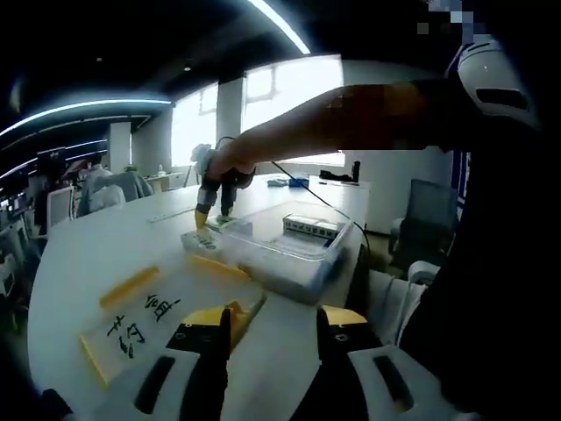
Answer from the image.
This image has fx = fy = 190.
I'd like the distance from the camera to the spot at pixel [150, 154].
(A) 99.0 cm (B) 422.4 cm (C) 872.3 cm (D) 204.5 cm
B
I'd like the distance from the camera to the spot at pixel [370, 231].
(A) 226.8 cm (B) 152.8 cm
A
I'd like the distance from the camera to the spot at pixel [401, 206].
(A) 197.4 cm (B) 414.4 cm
A
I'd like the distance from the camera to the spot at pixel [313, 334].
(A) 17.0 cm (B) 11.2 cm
A
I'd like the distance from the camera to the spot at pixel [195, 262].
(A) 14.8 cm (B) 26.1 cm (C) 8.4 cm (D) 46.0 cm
B
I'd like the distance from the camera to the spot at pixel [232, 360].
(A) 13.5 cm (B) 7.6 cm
A
